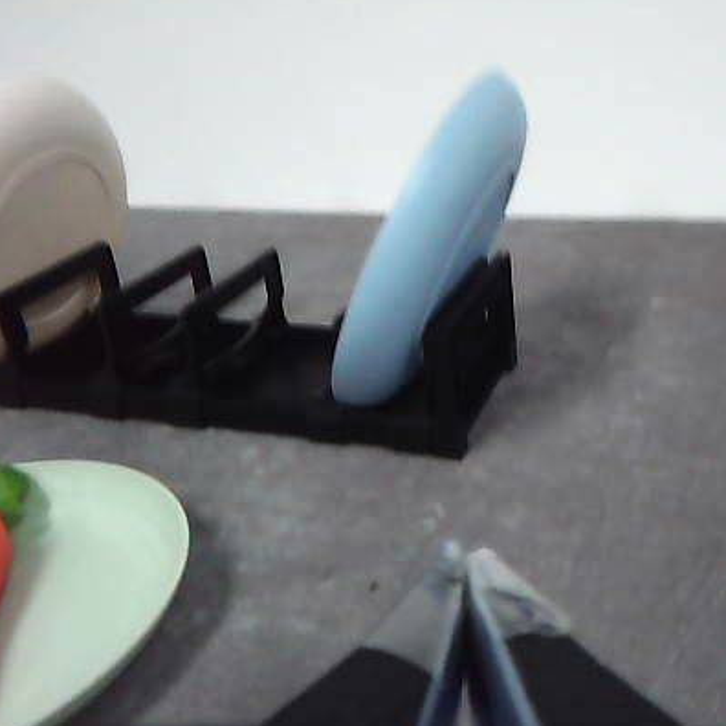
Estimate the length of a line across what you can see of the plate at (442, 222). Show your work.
Actual size ≈ 17.6 cm
Opposite edges: (345, 402), (516, 90)
Apparent size = √((516 - 345)² + (402 - 90)²) = 356 px
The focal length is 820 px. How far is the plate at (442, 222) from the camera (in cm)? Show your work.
Distance = focal length × actual size / apparent size = 820 × 17.6 / 356 = 40.5 cm
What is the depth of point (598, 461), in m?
0.441
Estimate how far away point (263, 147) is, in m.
0.849
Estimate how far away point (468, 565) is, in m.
0.122
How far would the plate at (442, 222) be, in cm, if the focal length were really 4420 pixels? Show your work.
Distance = focal length × actual size / apparent size = 4420 × 17.6 / 356 = 218.5 cm
